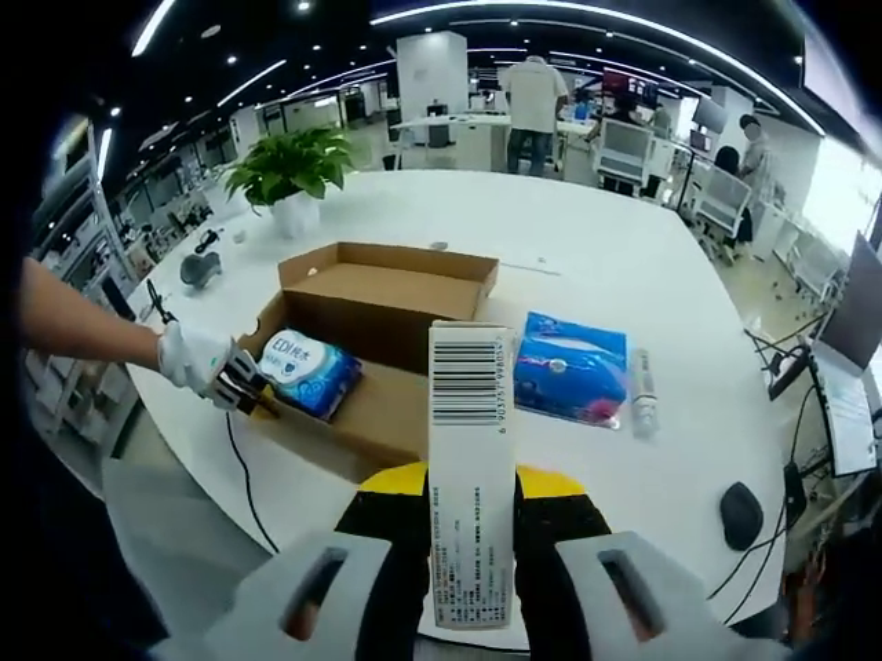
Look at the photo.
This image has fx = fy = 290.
Operator: Which way would a fan aimed from the potted plant at the barcode push the air, right or left as seen by the camera?
Robot: Right.
Operator: To put a marker next to the potted plant on the side farthest from the barcode, should it go on the left or right of the potted plant in the photo?
Robot: Left.
Operator: If the photo is rotated 90 degrees clockwise, which ends up farther right: the barcode or the potted plant?
Robot: The potted plant.
